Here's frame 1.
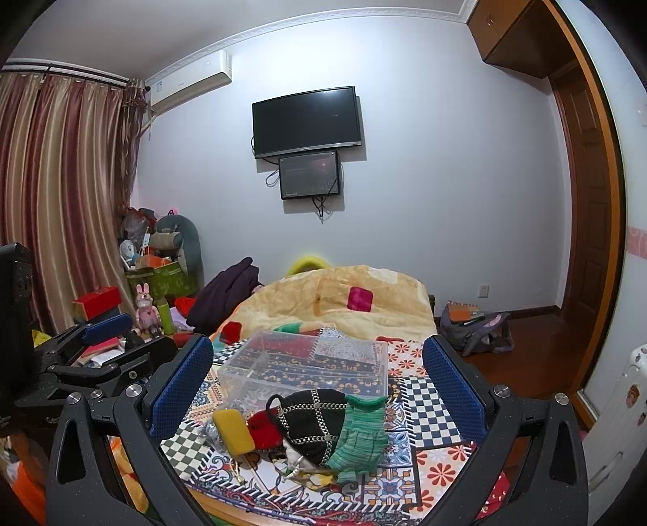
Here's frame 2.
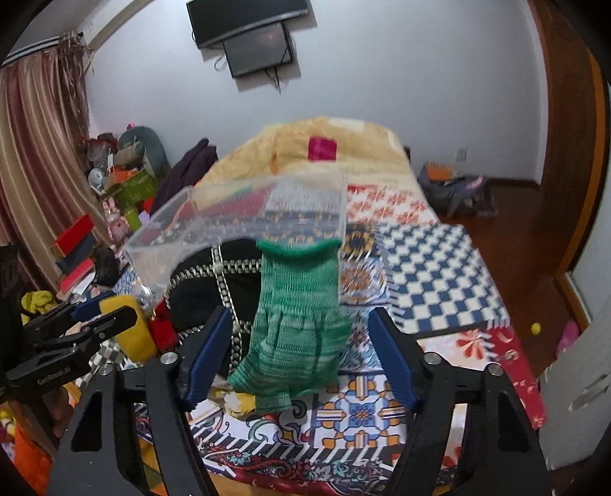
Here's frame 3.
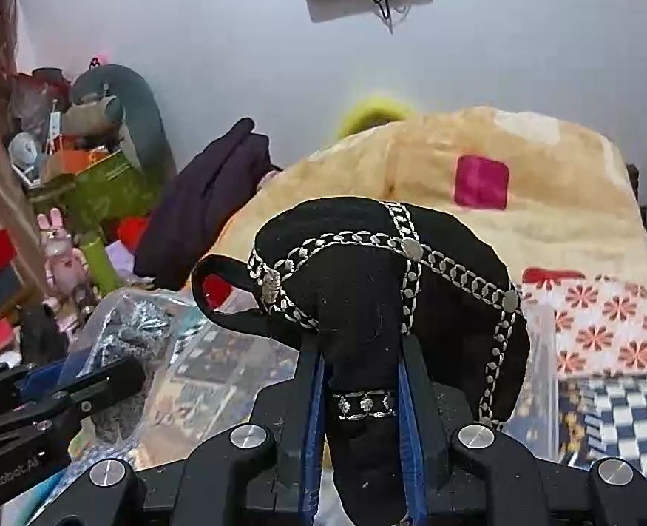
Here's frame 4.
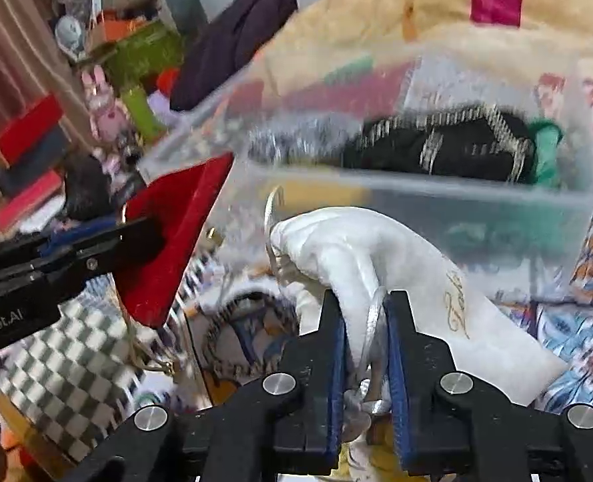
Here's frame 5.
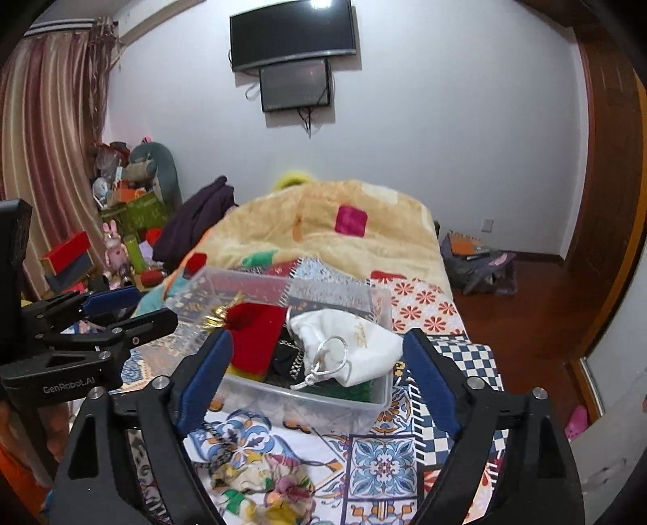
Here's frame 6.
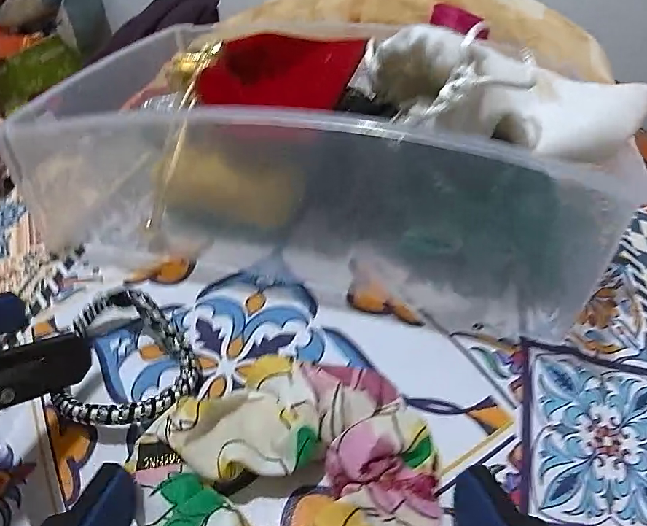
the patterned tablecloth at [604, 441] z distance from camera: 0.12 metres
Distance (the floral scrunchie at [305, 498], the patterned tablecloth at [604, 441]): 0.10 metres
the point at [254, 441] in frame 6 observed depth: 0.11 metres
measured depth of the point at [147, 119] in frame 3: 1.65 metres
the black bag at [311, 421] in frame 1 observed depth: 0.26 metres
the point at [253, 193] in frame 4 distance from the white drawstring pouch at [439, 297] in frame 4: 0.12 metres
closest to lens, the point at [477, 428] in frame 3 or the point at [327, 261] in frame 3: the point at [477, 428] in frame 3
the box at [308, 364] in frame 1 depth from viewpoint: 0.49 metres
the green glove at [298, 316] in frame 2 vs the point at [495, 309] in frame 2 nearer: the green glove at [298, 316] in frame 2
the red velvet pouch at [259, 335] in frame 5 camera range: 0.23 metres
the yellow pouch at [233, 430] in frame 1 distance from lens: 0.25 metres
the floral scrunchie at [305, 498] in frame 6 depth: 0.11 metres
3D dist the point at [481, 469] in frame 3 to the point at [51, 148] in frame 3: 1.93 metres
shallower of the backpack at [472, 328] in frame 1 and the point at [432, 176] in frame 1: the backpack at [472, 328] in frame 1
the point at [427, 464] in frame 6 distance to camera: 0.11 metres
